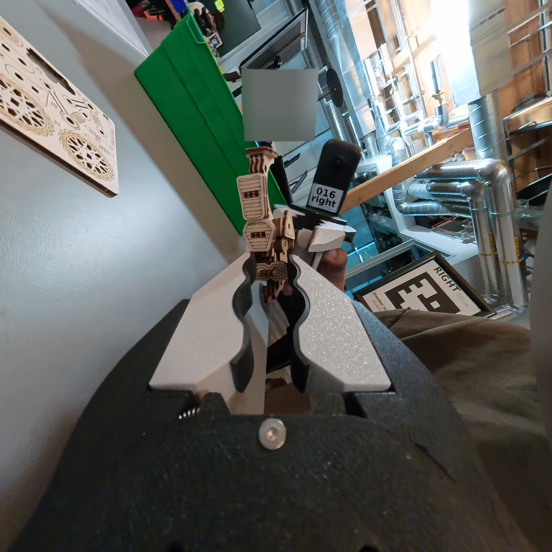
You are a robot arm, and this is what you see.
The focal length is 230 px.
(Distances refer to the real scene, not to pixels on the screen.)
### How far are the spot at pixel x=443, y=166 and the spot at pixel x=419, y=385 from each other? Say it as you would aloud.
three hundred thirty-one centimetres

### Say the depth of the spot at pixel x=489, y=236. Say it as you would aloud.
two hundred thirty-seven centimetres

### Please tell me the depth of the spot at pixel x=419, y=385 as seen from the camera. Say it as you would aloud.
six centimetres

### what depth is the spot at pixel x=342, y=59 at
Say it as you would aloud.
four hundred eleven centimetres

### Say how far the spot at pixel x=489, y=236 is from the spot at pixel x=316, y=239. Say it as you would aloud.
three hundred nine centimetres

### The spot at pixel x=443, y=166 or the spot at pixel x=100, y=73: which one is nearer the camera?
the spot at pixel x=100, y=73

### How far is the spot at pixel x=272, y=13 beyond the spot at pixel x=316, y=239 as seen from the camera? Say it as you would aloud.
four hundred sixty-one centimetres

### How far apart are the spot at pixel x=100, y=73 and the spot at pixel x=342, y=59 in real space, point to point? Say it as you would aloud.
five hundred fifty-one centimetres

